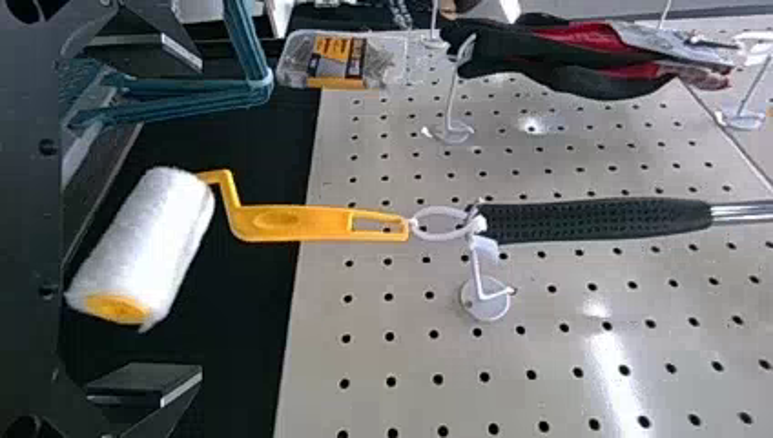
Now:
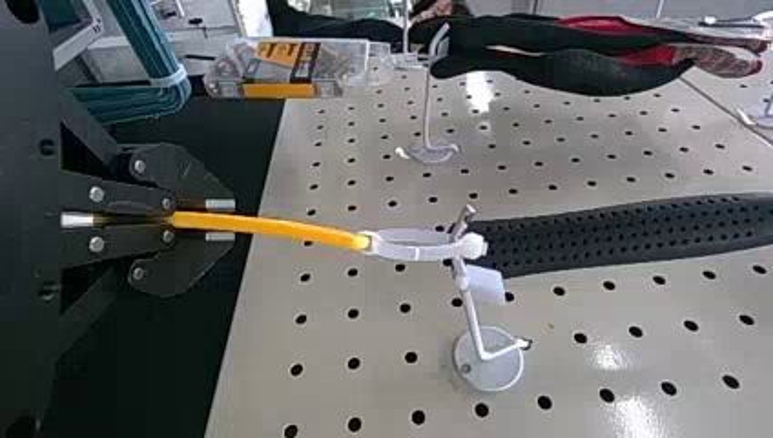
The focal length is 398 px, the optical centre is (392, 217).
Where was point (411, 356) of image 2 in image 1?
[429, 294]
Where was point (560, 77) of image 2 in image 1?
[561, 88]
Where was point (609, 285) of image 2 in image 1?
[579, 252]
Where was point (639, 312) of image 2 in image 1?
[597, 274]
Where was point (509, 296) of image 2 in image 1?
[504, 256]
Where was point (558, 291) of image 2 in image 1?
[541, 254]
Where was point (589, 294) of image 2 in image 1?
[564, 258]
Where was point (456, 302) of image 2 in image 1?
[464, 257]
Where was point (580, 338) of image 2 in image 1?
[552, 289]
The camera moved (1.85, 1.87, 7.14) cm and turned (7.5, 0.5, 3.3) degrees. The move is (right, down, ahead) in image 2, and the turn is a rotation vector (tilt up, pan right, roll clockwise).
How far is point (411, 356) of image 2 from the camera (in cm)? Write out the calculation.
Same point in image 1: (429, 294)
Lens distortion: small
Corrected for the turn = (429, 294) rotated by (-7.5, -0.5, -3.3) degrees = (433, 347)
Parallax in x = 433 - 411 = 22 px
Pixels from centre = 433 - 392 = 41 px
Depth = (focal length * move right - pixels from centre * move ahead) / parallax = (398 * 1.85 - 41 * 7.14) / 22 = (736.3 - 292.74) / 22 = 443.56 / 22 = 20.2 cm
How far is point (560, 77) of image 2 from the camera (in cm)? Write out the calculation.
Same point in image 1: (561, 88)
Lens distortion: small
Corrected for the turn = (561, 88) rotated by (-7.5, -0.5, -3.3) degrees = (545, 135)
Parallax in y = 135 - 77 = 58 px
Pixels from centre = 135 - 217 = -82 px
Depth = (focal length * move down - pixels from centre * move ahead) / parallax = (398 * 1.87 - (-82) * 7.14) / 58 = (744.26 - (-585.48)) / 58 = 1329.74 / 58 = 22.9 cm
